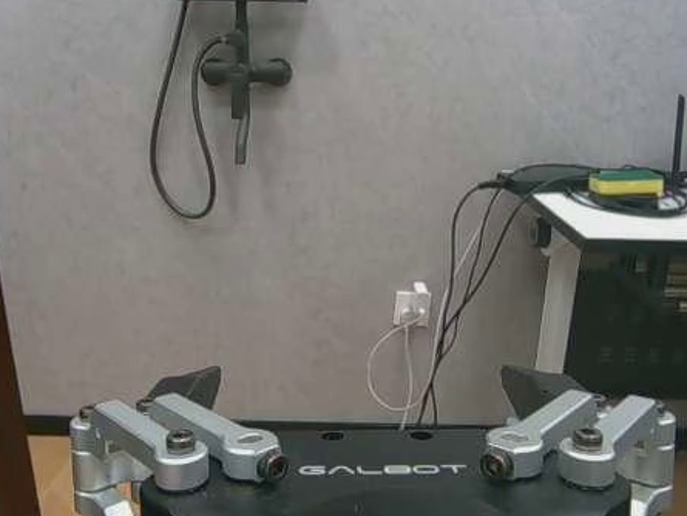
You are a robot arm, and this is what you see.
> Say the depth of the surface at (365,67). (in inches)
It's 51.6 inches away.
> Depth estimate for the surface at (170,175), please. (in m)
That's 1.387 metres.
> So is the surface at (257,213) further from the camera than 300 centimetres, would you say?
nope
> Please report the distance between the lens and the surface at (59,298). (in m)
I'd estimate 1.487 metres.
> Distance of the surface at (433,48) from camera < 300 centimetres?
yep
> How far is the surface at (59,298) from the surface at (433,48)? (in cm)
Roughly 106.8 centimetres in a straight line.
